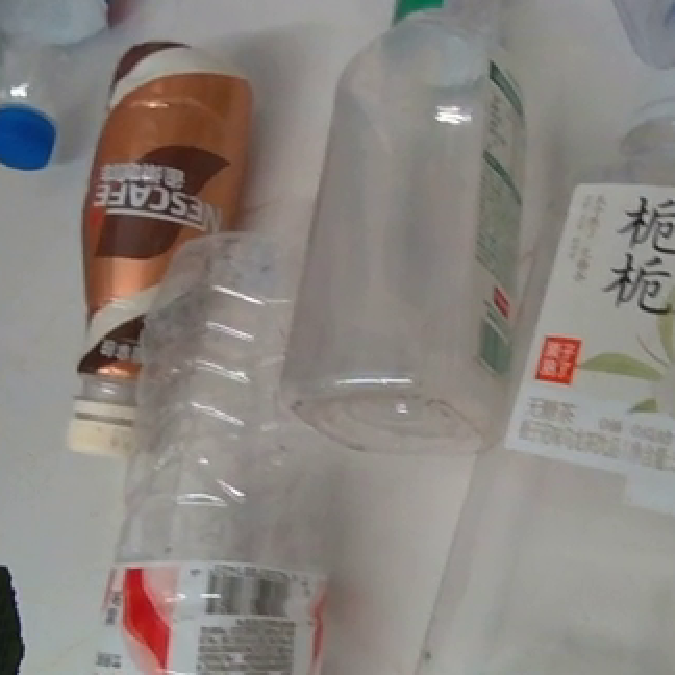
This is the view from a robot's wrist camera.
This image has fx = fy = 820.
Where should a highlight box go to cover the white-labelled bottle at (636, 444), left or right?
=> Right.
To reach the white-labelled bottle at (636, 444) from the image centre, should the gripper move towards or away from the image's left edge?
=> Away from.
